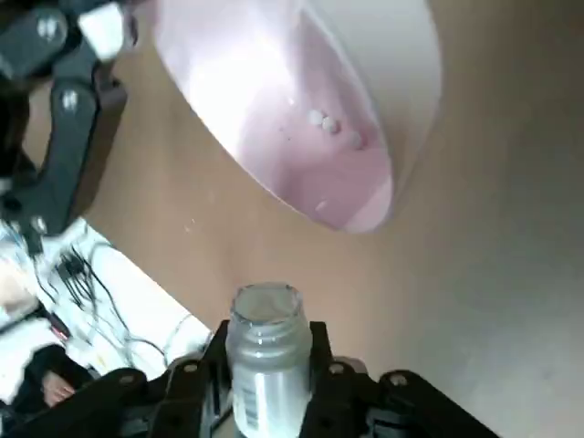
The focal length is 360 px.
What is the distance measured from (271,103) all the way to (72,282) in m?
0.958

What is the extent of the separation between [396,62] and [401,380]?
0.091 metres

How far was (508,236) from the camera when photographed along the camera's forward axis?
0.263m

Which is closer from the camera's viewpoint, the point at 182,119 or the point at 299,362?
the point at 299,362

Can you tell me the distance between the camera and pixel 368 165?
6.27 inches

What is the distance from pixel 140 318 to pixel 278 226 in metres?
0.513

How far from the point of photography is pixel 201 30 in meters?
0.156

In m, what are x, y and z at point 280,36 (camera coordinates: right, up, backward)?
(-0.006, 0.084, -0.158)

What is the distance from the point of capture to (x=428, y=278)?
0.315 meters

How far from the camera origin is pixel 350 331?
0.397m

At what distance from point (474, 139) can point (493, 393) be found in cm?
23.3

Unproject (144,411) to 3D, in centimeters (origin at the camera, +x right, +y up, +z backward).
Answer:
(-4.1, -5.1, -9.6)

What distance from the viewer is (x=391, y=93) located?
0.102m

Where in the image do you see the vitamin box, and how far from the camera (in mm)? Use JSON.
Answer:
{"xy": [265, 351], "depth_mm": 120}

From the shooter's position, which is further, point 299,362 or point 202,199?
point 202,199

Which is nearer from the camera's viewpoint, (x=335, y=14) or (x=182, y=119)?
(x=335, y=14)

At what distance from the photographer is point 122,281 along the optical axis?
73.6 cm

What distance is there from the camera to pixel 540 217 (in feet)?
0.805
